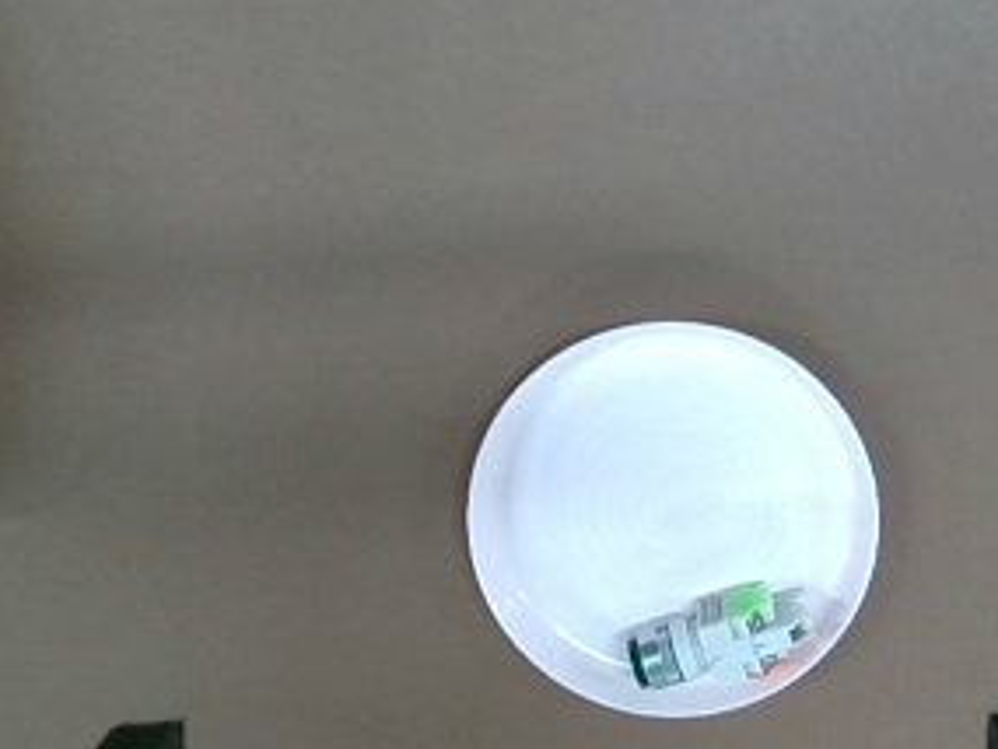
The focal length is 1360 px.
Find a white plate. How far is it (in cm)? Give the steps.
Pixel: (674, 463)
Edges: (470, 519), (877, 519)
Span in the image = 877 - 470 = 407 px
Real span: about 18.3 cm
Depth = focal length * real span / span in the image = 1360 * 18.3 / 407 = 61.1 cm
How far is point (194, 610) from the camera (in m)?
0.640
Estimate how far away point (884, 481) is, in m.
0.622
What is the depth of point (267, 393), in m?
0.624
